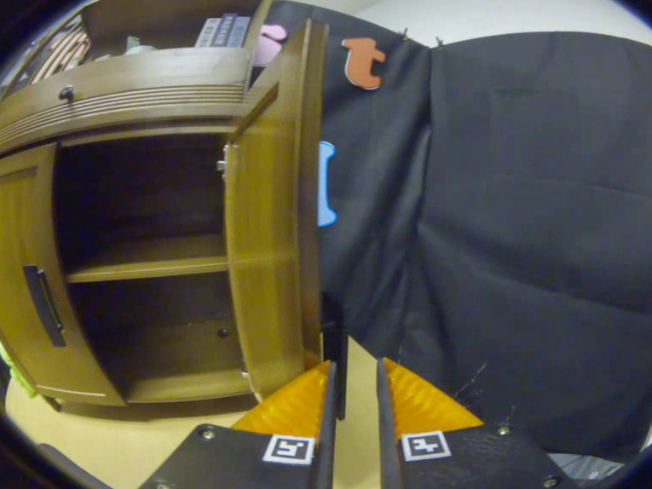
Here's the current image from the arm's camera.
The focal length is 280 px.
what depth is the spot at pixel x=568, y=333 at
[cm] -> 45.5 cm
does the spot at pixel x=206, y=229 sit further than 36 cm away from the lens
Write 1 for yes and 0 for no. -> 1
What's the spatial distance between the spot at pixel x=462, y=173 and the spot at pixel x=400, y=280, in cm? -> 45.9 cm
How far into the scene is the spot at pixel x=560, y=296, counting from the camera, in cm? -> 49.1 cm
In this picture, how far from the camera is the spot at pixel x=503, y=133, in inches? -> 24.8 in
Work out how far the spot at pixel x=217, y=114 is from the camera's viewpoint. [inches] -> 10.9 in
